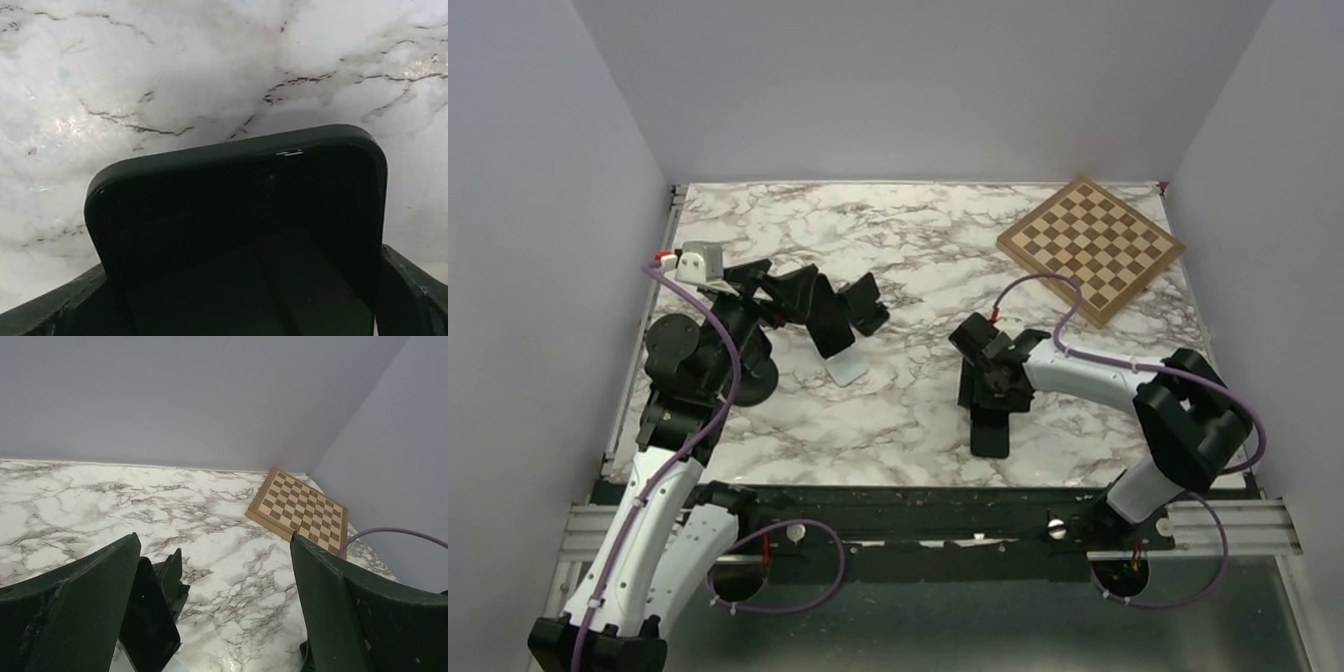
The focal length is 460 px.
How far are the tips of the gripper jaws from the black phone @ (239, 253)? 1.1in.
